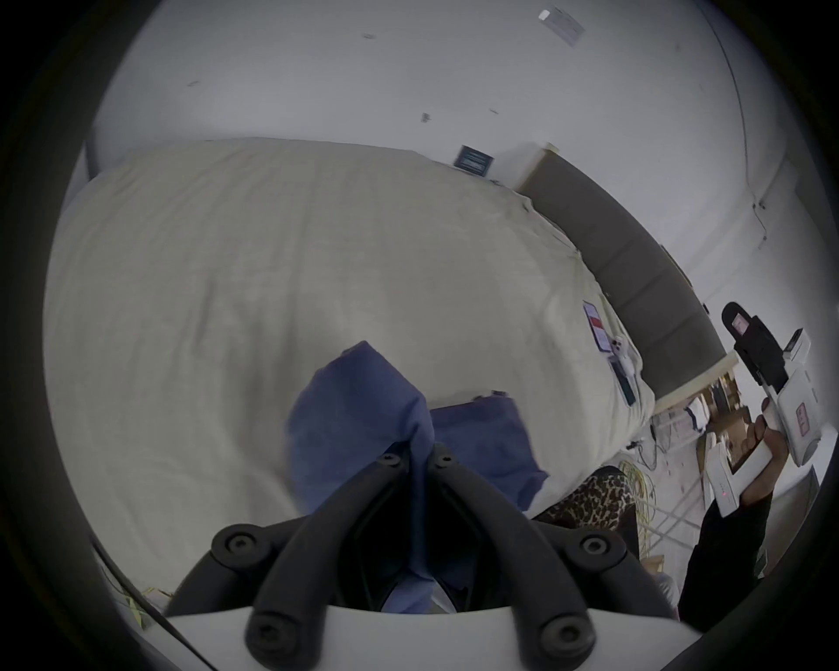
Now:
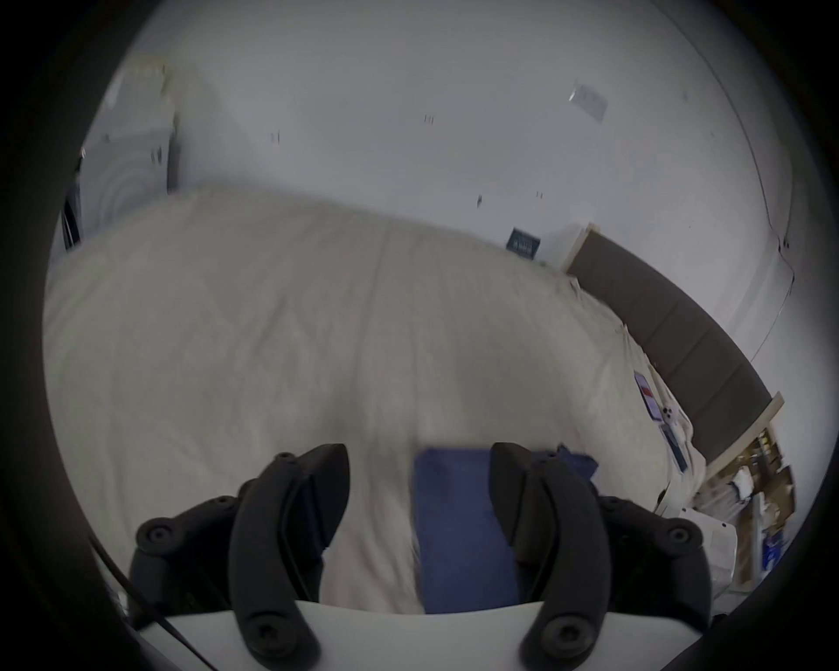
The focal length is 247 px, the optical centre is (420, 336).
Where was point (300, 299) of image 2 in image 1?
[230, 272]
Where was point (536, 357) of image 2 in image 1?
[477, 292]
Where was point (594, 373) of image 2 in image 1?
[540, 304]
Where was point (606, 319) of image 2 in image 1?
[559, 243]
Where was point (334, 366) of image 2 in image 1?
[272, 339]
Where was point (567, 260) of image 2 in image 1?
[521, 178]
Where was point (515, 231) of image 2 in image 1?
[466, 148]
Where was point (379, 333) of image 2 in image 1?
[312, 292]
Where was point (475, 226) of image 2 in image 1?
[421, 144]
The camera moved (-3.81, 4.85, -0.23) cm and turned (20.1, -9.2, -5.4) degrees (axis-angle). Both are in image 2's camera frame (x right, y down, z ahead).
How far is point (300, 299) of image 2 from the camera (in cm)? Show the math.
In image 1: (230, 272)
Lens distortion: too large to triangulate
Estimated depth ≈ 33.2 cm
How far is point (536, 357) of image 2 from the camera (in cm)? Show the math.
In image 1: (477, 292)
Lens distortion: too large to triangulate
Estimated depth ≈ 43.0 cm
